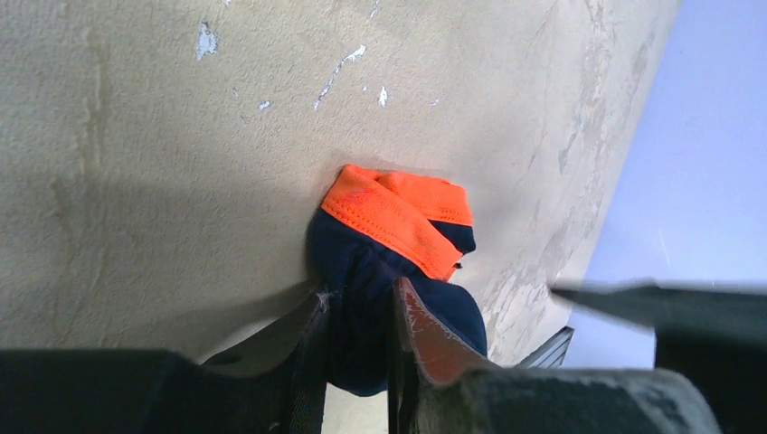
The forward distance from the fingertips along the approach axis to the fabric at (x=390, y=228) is 2.0 centimeters.
